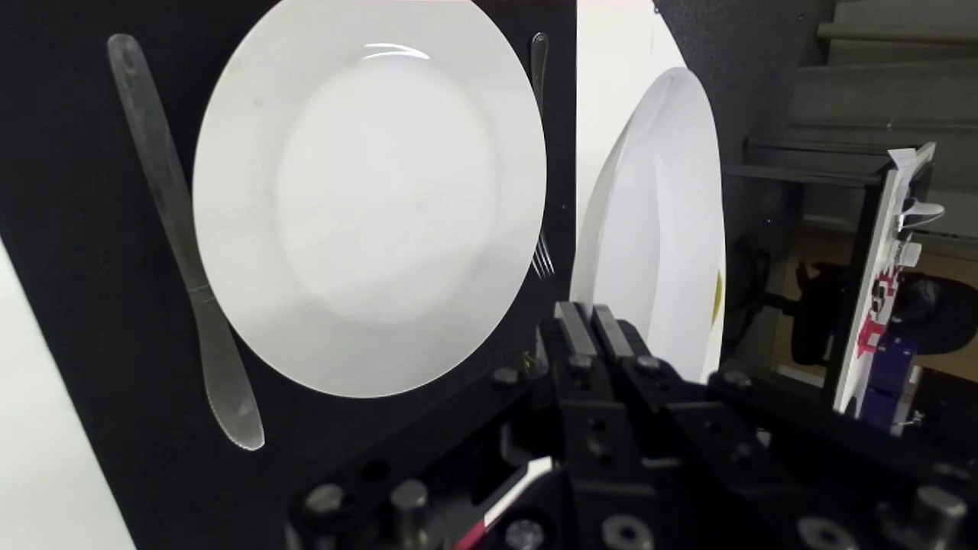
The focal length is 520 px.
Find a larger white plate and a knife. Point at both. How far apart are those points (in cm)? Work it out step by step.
Larger white plate: pixel (371, 163), depth ≈ 30.4 cm
Knife: pixel (225, 376), depth ≈ 27.9 cm
Offset across the image ≈ 14.0 cm
Depth offset = 30.4 - 27.9 = 2.5 cm
Distance = √(offset across the image² + depth offset²) = √(14.0² + 2.5²) = 14.2 cm
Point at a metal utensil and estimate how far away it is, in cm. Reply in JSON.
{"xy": [541, 43], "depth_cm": 38.5}
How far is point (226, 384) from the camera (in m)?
0.281
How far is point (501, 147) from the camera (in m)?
0.363
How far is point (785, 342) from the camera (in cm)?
313.6
